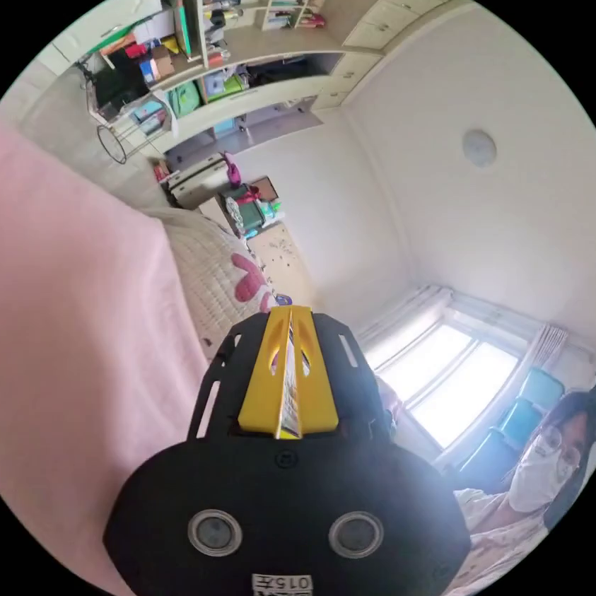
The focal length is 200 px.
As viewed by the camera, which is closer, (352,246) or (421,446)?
(421,446)

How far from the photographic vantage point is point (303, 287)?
3.473 metres

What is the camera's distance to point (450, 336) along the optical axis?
2783 millimetres

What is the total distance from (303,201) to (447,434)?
392.1 cm

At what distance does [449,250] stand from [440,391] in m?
2.310

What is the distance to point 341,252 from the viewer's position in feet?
11.473

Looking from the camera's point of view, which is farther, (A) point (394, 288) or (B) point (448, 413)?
(A) point (394, 288)

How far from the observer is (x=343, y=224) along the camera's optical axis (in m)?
3.379

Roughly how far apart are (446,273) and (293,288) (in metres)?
2.902

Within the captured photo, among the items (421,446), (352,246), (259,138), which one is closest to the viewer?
(421,446)

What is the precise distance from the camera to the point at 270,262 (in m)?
3.137

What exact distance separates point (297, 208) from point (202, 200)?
1.507 metres

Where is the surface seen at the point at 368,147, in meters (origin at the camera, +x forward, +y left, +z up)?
(3.030, -1.359, 2.876)

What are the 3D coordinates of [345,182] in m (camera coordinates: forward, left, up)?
(3.193, -0.860, 2.093)

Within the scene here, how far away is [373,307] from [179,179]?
4.027 metres

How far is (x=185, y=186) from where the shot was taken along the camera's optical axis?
2.101m

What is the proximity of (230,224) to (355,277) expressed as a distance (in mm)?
2448

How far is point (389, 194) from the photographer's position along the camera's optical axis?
3381 mm

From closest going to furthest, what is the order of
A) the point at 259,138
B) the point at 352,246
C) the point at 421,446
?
the point at 421,446, the point at 259,138, the point at 352,246

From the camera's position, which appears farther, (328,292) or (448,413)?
(328,292)

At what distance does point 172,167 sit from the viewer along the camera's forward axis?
2.324 metres

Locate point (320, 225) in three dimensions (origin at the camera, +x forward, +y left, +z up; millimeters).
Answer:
(3290, -391, 1243)

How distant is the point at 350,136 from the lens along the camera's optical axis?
9.710 feet
